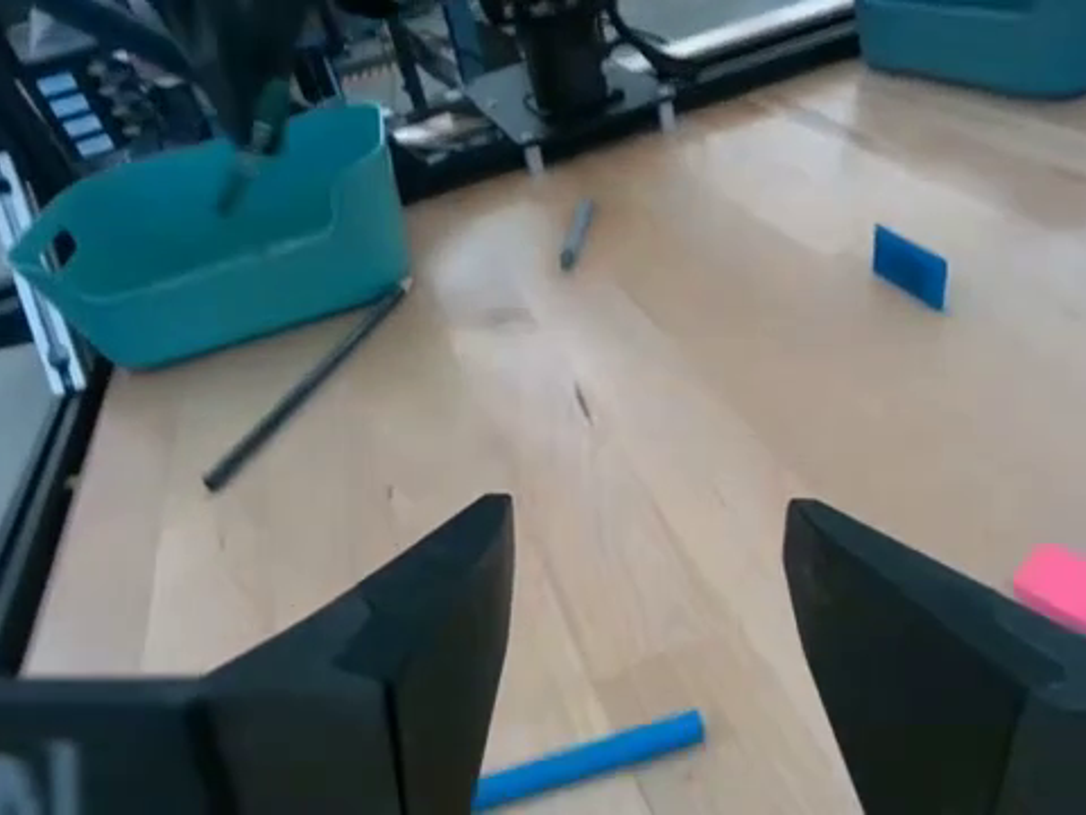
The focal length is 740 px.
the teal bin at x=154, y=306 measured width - 0.187 meters.
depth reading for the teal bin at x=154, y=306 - 0.382 meters.
